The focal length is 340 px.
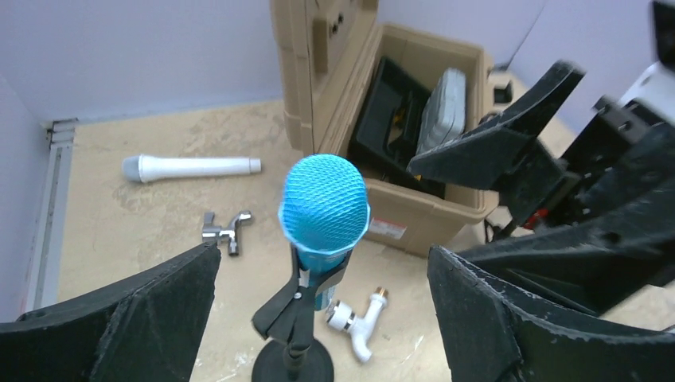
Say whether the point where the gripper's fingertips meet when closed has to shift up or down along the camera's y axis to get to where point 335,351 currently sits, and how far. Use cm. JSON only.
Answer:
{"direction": "down", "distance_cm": 20.0}

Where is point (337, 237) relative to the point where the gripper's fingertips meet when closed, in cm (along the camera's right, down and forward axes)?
(0.6, -0.3, 2.0)

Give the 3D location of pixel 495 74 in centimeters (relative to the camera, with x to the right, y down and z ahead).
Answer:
(44.7, -35.0, 99.6)

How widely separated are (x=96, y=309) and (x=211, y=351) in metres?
0.450

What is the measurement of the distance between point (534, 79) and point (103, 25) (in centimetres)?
103.0

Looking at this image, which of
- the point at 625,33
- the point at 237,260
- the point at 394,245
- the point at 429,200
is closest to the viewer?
the point at 429,200

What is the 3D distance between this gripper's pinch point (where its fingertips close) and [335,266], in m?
0.078

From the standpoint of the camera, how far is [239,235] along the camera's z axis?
1.882ft

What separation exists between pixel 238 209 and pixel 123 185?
0.208 metres

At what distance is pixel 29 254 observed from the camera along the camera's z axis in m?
0.530

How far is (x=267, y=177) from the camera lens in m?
0.652

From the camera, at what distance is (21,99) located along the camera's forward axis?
625 mm

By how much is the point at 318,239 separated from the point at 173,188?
0.531 m

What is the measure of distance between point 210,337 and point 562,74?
1.637 feet

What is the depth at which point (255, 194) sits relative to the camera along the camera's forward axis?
0.626 metres

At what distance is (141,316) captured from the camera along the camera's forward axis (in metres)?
0.088

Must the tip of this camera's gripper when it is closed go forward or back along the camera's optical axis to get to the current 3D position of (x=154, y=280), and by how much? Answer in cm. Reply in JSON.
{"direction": "back", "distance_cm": 5.1}

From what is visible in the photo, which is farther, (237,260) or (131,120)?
(131,120)

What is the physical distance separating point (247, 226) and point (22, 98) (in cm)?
48.9

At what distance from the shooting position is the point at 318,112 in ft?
1.630

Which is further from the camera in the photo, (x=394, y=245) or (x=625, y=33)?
(x=625, y=33)

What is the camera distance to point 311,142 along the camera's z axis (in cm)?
41.4

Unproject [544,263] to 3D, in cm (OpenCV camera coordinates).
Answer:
(9.4, 3.2, 15.8)

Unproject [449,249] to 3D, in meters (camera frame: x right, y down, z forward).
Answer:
(0.190, 0.099, 0.611)

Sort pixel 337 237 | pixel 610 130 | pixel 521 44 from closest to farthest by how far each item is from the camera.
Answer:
pixel 337 237
pixel 610 130
pixel 521 44

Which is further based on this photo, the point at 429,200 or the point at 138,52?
the point at 138,52

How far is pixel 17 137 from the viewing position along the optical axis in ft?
1.929
